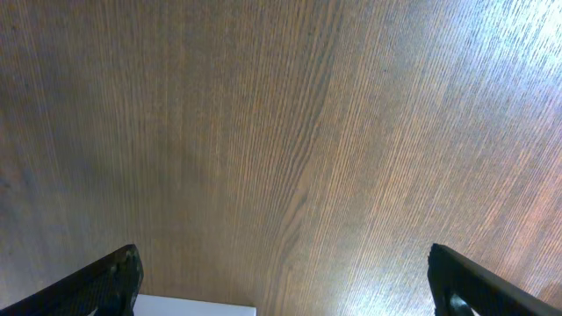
Q: Which lies at a shorter distance from the camera: the spot at <103, 115> or the spot at <129, 268>?
A: spot at <129, 268>
Q: Find the distance between the spot at <196, 218> and the camera. I need it in centimetres. Just the number.
A: 31.9
Q: Now find how far the spot at <448, 285> is from the spot at <196, 218>. I need it in centimetres. Just the number.
A: 27.7
Q: Relative to the camera, is the spot at <56, 276> nearer than the spot at <29, 47>?
A: No
Q: Check: the spot at <448, 285> nearer than 20 cm to camera?
A: Yes
